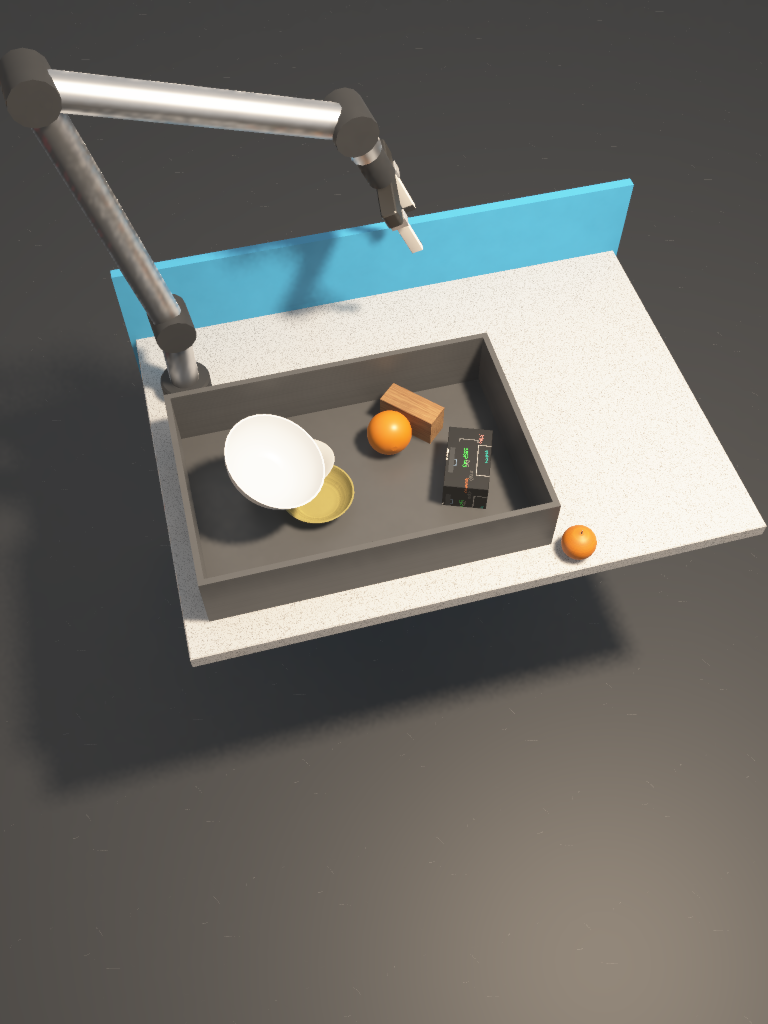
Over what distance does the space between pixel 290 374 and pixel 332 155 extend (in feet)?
6.178

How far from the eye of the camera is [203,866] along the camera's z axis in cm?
214.7

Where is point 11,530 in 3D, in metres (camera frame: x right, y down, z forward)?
(-0.958, 0.048, 2.613)

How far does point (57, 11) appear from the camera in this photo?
3.928 m

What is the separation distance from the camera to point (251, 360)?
2004 millimetres

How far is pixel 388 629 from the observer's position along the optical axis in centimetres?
245.5

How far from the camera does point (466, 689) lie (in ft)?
7.772

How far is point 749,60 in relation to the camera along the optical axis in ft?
12.289

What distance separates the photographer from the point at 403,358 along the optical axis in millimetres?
1867

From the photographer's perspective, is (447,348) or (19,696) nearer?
(447,348)

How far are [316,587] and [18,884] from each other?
1.026 meters

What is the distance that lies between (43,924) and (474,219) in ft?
5.487

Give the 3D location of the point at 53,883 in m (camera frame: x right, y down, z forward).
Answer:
(-0.692, 0.778, 2.128)

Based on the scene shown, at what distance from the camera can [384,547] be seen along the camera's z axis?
163.4 cm

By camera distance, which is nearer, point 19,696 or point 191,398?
point 191,398

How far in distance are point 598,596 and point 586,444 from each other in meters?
0.717

